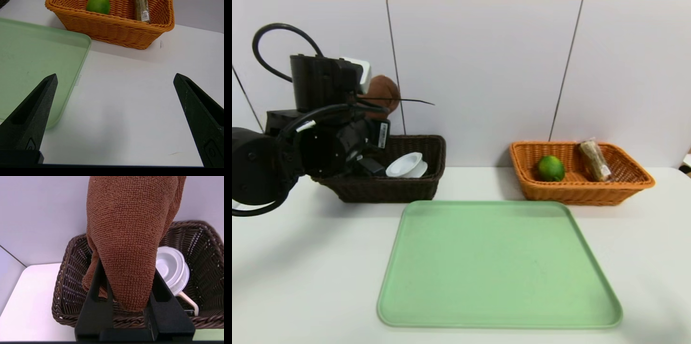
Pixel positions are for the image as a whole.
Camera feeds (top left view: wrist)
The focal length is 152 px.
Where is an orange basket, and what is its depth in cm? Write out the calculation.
Location: (114, 25)
Edge pixels: (63, 24), (174, 24)
Size in pixels = 174 - 63 = 111 px
Real size ≈ 26.1 cm
Distance from the camera = focal length × real size / size in pixels = 152 × 26.1 / 111 = 35.7 cm
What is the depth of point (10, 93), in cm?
28.7
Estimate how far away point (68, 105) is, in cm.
28.4
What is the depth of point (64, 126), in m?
0.259
